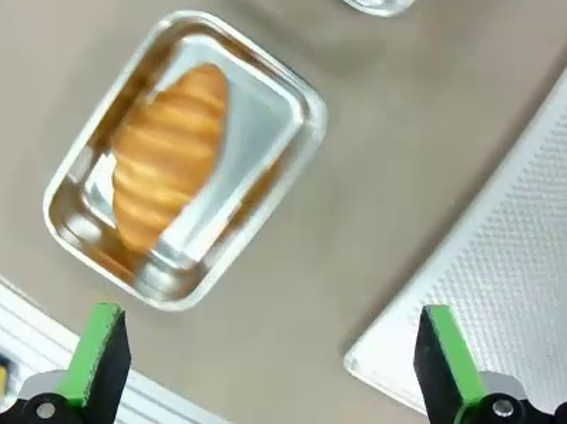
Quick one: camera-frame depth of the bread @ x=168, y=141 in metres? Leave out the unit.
0.336
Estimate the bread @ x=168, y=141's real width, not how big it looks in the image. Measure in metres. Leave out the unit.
0.070
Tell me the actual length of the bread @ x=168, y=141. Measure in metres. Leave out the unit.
0.131
